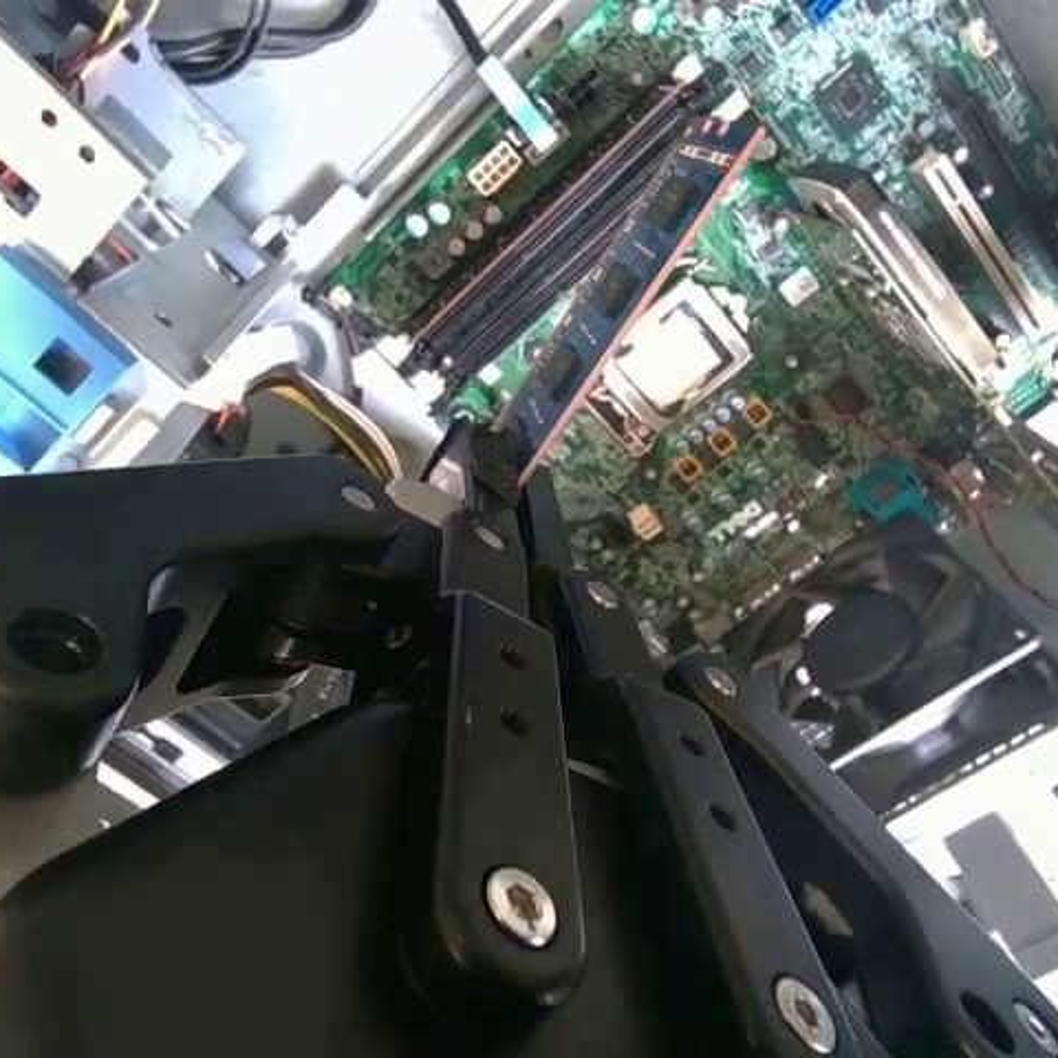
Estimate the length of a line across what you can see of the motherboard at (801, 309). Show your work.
Physical size ≈ 24.7 cm
Edge pixels: (560, 48), (983, 506)
Size in pixels = √((983 − 560)² + (506 − 48)²) = 623 px
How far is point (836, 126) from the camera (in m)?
0.32
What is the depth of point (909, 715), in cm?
27.7
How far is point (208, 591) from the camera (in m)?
0.09
